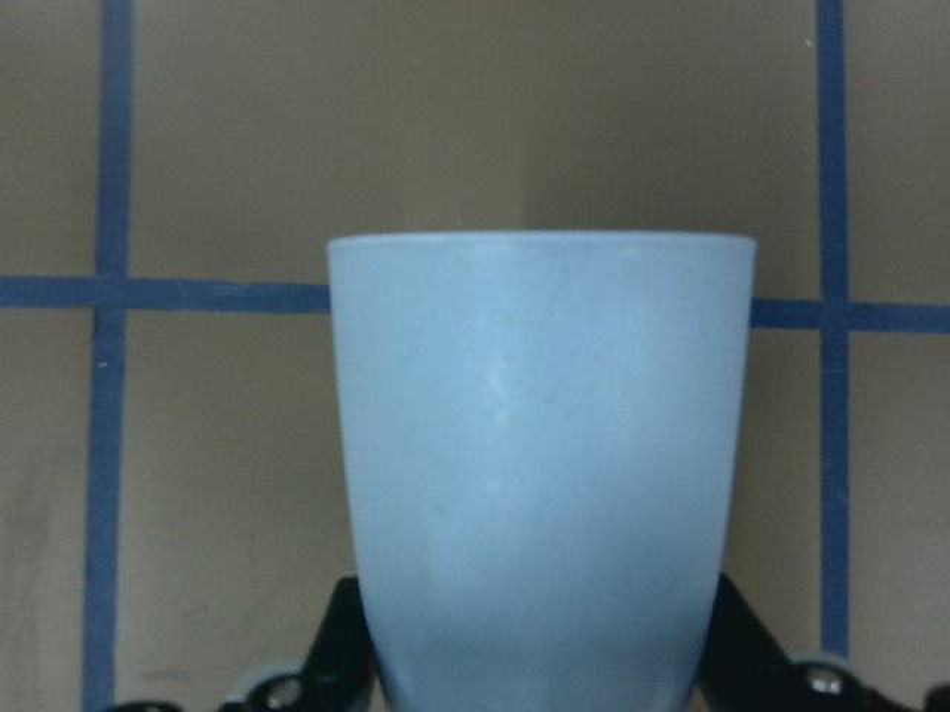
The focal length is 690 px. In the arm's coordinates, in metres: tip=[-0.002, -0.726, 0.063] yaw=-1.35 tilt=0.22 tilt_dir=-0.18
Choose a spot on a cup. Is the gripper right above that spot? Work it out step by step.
Cup: at (539, 384)
Spot straight below the gripper: (529, 606)
Offset right in the picture: about -0.007 m
Offset up in the picture: about 0.049 m
Picture right, in the arm's axes = (cos(yaw), sin(yaw)) = (cos(-1.35), sin(-1.35)) = (0.219, -0.976)
Picture up, in the arm's axes = (-sin(yaw), cos(yaw)) = (0.976, 0.219)
Move = offset right * picture right + offset up * picture up = -0.007 * (0.219, -0.976) + 0.049 * (0.976, 0.219) = (0.046, 0.018) m
Goal = tip + move = (-0.002, -0.726) + (0.046, 0.018) = (0.044, -0.708) m
Distance to move = sqrt(0.046^2 + 0.018^2) = 0.049 m
Lined up (within 0.02 m)? 0.049 >= 0.02, so no
